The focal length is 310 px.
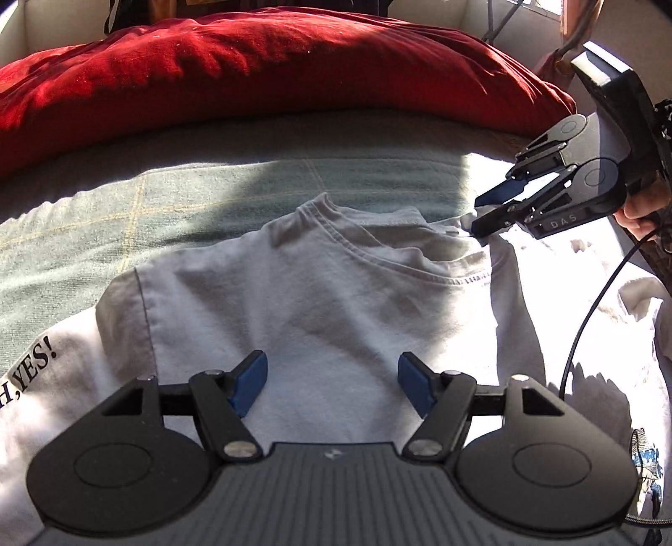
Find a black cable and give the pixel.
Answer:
[585,321]

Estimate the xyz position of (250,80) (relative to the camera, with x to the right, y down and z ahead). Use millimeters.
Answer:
(-90, -224, 286)

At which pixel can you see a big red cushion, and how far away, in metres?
[269, 72], 0.289 metres

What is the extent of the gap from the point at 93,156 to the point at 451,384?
38.9 centimetres

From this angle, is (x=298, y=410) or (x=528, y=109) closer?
(x=298, y=410)

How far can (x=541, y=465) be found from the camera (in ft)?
0.15

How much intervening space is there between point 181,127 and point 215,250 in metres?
0.21

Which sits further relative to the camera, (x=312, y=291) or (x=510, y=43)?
(x=510, y=43)

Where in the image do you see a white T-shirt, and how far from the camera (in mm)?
[336, 303], 181 mm

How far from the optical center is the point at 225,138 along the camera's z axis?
0.29 meters

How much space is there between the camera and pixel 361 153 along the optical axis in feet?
1.00

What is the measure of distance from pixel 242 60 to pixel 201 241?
0.23 metres

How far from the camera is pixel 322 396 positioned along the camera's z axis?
0.15 meters

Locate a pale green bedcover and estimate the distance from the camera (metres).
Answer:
[177,198], 0.227 metres

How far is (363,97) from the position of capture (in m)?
0.35

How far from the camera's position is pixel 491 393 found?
87mm

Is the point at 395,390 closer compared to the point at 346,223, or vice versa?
the point at 395,390

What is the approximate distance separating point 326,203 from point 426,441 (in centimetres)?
19.2

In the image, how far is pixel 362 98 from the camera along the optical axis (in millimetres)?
352

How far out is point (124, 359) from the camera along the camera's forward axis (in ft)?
0.45

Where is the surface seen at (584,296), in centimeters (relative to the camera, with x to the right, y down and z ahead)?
(23.9, 1.3, 22.8)
